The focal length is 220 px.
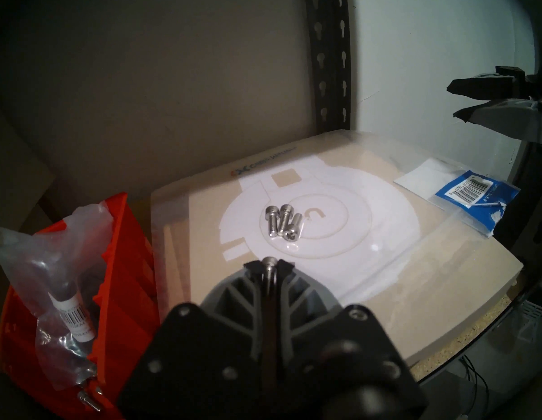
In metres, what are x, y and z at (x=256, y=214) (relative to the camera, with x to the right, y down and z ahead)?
(-0.011, 0.003, 0.163)

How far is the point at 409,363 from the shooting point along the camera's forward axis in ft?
0.289

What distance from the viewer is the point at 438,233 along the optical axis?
0.391ft

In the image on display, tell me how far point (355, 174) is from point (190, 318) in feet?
0.530

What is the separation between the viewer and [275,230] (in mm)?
147

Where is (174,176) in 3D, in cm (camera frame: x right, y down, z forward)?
(-14.3, -5.0, 31.9)

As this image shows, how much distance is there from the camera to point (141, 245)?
16.4cm

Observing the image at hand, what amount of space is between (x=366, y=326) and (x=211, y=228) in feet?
0.397

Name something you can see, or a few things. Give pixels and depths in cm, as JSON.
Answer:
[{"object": "single screw", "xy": [269, 264], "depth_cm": 12.0}]

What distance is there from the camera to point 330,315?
0.253 feet

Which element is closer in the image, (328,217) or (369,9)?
(328,217)

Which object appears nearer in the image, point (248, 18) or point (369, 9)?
point (248, 18)

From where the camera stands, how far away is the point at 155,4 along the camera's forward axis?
190 mm

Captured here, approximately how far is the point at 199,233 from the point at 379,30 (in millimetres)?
381

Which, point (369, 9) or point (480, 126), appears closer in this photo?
point (369, 9)

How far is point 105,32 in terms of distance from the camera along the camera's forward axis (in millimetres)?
187

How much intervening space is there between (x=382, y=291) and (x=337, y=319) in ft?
0.135

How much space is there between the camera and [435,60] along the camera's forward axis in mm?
334
